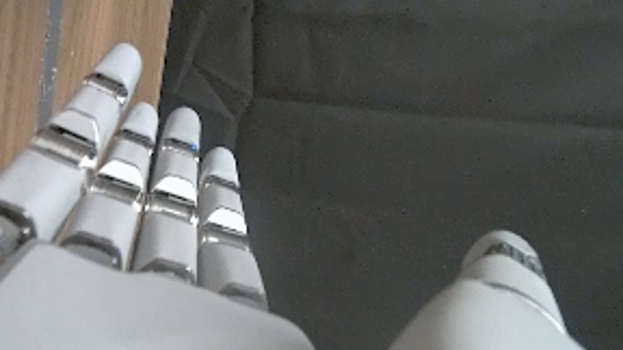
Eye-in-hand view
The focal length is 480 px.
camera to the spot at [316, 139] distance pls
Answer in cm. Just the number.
56.5
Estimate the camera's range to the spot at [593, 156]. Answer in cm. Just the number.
58.8
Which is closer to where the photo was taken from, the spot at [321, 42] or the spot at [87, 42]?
spot at [87, 42]
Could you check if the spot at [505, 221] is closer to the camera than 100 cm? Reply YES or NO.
YES.
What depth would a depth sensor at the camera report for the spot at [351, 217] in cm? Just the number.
58.4
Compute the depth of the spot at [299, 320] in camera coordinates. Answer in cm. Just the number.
60.4
